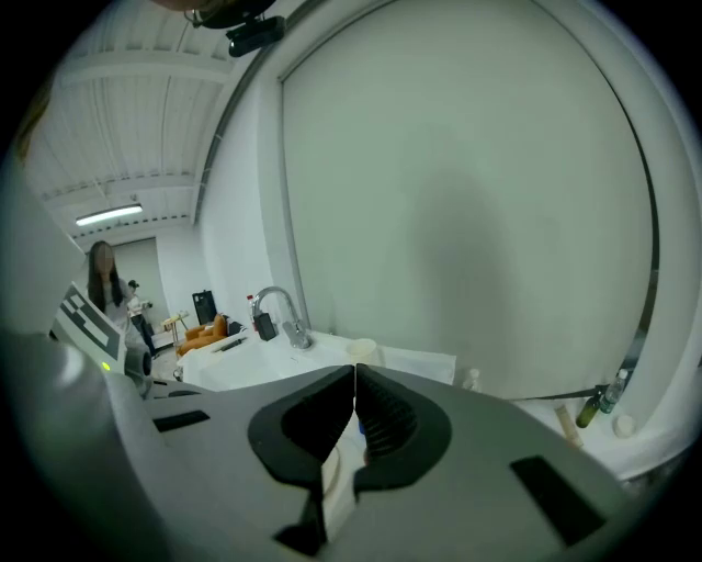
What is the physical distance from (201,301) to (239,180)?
3.299 m

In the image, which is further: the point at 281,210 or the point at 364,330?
the point at 281,210

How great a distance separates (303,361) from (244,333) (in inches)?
24.48

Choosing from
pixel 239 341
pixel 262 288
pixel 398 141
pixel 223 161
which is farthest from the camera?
pixel 223 161

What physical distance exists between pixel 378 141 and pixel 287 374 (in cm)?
106.7

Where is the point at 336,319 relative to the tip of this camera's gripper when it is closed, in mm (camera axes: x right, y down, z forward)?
(-88, 156, 773)

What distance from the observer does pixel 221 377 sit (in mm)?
619

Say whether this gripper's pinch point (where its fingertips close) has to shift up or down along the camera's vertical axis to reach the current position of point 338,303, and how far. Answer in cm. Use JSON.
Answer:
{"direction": "down", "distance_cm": 6.1}

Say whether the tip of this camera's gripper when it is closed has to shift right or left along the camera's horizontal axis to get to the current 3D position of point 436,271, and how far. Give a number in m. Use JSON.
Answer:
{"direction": "right", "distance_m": 0.293}

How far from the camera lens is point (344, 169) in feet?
2.145

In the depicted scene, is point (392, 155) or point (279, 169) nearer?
point (392, 155)

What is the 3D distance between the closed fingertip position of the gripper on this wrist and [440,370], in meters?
0.372

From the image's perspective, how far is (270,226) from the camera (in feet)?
2.792

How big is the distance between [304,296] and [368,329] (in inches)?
18.08

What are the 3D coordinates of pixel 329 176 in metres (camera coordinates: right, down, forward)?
(-0.115, -0.501, 0.708)

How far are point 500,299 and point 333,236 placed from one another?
71.3cm

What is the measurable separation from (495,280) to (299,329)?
715mm

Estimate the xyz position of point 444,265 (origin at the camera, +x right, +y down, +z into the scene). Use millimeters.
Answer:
(308, -55, 520)

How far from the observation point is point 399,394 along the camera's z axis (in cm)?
6.9

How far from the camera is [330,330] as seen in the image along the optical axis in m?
0.927

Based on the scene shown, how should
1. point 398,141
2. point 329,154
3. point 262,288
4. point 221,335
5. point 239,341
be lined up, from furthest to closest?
1. point 221,335
2. point 262,288
3. point 239,341
4. point 329,154
5. point 398,141

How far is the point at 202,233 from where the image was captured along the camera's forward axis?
2.563m

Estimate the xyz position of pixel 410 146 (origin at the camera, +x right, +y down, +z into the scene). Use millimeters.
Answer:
(204, -482, 480)

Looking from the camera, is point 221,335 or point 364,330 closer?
point 364,330

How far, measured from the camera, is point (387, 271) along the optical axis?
0.650 m

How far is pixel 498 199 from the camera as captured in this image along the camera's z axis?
37.5 cm

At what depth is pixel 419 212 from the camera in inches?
20.78
